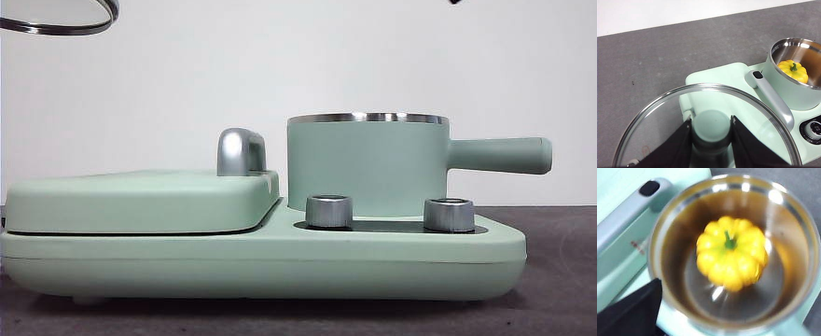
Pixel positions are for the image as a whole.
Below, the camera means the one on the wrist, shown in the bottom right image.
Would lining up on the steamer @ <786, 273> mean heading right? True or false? True
